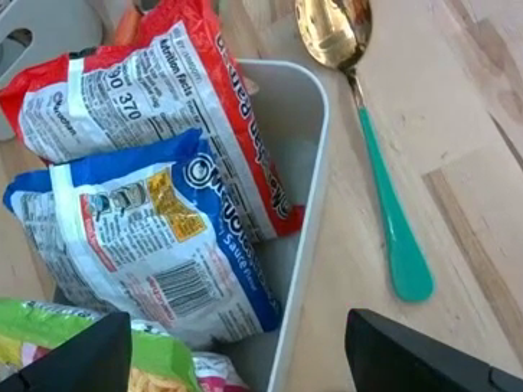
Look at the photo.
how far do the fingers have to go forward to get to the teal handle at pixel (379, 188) 16.1 cm.
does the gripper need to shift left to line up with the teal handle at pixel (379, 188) no
